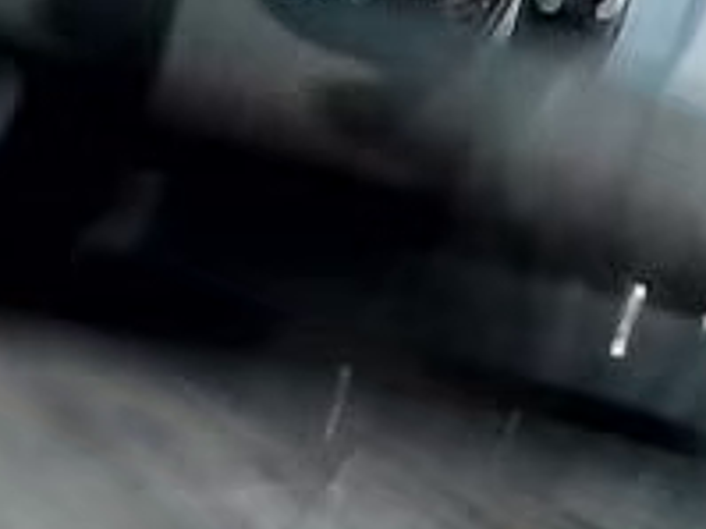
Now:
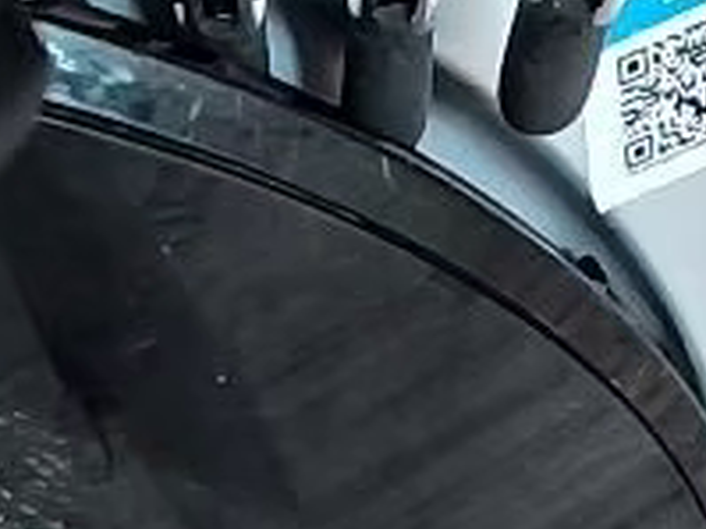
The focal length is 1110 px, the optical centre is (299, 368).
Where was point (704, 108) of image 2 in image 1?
out of view
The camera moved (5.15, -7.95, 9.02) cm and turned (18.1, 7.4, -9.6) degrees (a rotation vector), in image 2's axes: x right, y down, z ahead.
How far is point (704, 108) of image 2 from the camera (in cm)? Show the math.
In image 1: out of view, so can't triangulate
Depth ~ 17.2 cm
